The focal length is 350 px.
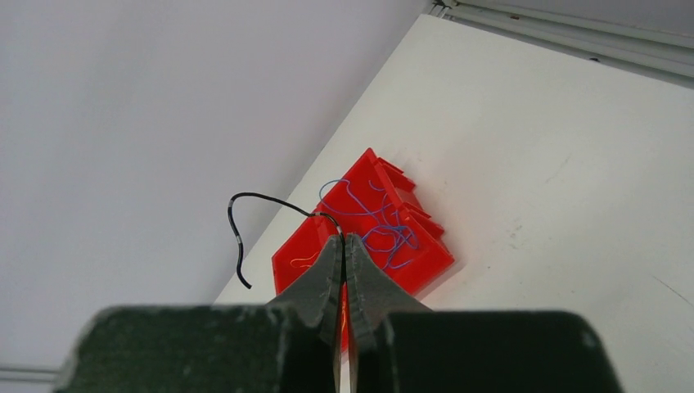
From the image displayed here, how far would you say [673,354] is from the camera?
0.782 feet

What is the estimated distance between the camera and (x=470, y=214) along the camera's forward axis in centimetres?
40.5

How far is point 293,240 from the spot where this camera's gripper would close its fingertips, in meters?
0.395

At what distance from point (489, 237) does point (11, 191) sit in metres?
0.790

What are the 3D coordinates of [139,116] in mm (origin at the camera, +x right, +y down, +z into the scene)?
(-366, -146, 617)

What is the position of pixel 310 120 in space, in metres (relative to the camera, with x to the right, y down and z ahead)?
(-0.075, -0.159, 0.713)

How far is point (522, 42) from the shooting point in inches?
17.31

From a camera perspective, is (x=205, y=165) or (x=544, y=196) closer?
(x=544, y=196)

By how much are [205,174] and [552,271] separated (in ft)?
2.053

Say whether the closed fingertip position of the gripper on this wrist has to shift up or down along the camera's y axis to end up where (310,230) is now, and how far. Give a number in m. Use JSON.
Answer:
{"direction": "down", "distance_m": 0.027}

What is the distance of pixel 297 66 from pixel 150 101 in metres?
0.264

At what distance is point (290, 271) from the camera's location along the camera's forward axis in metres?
0.544

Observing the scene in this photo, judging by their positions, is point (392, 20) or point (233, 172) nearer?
point (392, 20)

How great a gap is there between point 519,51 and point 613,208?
240mm

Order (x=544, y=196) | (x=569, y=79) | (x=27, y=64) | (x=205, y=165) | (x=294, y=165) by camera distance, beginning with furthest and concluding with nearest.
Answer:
(x=294, y=165)
(x=205, y=165)
(x=27, y=64)
(x=569, y=79)
(x=544, y=196)

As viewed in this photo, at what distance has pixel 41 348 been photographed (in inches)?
32.47

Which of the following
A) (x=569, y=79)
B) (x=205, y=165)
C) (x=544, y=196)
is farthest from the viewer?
(x=205, y=165)

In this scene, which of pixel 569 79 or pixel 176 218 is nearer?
pixel 569 79

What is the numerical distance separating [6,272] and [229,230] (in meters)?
0.432

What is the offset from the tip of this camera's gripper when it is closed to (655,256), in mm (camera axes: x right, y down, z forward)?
(234, 25, 115)

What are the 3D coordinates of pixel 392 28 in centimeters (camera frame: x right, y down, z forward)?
(8.4, -32.1, 65.8)

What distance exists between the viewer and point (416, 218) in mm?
387

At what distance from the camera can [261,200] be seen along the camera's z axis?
0.782m

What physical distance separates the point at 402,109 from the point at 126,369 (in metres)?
0.588

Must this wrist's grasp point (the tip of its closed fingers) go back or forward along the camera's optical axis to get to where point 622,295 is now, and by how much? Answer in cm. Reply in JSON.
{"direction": "forward", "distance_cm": 12.1}

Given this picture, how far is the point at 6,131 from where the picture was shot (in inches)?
22.48

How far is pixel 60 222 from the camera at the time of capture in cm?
67.7
